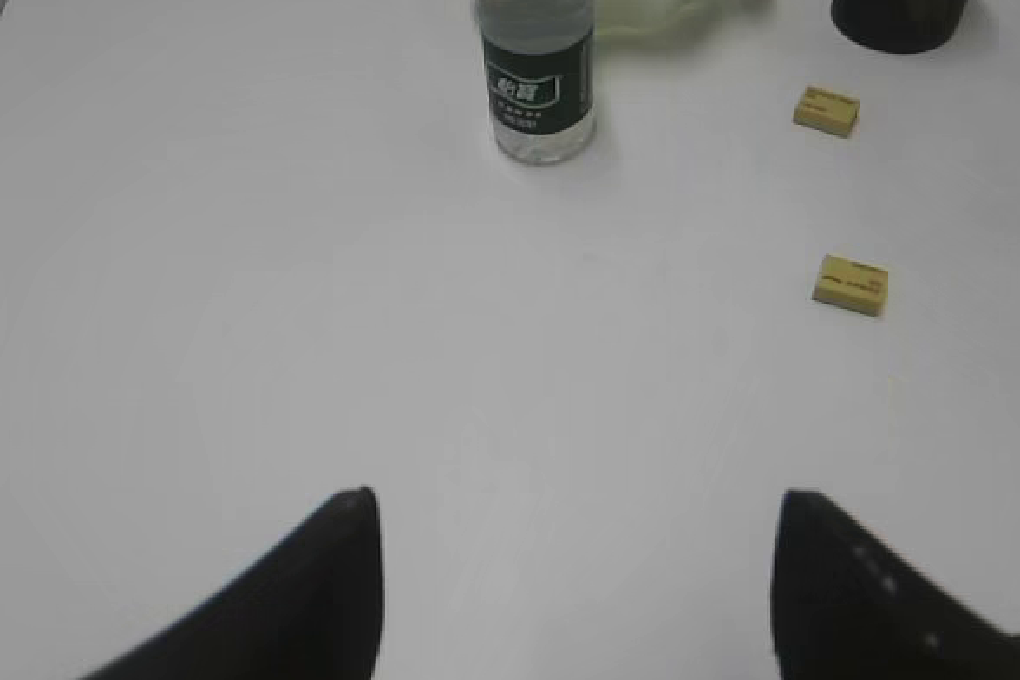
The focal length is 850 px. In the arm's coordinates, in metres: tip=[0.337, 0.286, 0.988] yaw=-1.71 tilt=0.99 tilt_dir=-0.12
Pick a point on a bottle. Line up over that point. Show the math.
Bottle: at (536, 68)
Going straight down, the gripper lands: below the picture
Gap right in the picture ≈ -0.018 m
Gap up in the picture ≈ 0.314 m
Picture right, in the arm's axes = (cos(yaw), sin(yaw)) = (cos(-1.71), sin(-1.71)) = (-0.139, -0.990)
Picture up, in the arm's axes = (-sin(yaw), cos(yaw)) = (0.990, -0.139)
Move = gap right × picture right + gap up × picture up = -0.018 × (-0.139, -0.990) + 0.314 × (0.990, -0.139) = (0.313, -0.026) m
New position = tip + move = (0.337, 0.286) + (0.313, -0.026) = (0.650, 0.260) m
Distance to move = √(0.313² + (-0.026)²) = 0.314 m
Lined up before the move (within 0.02 m)? 0.314 ≥ 0.02, so no
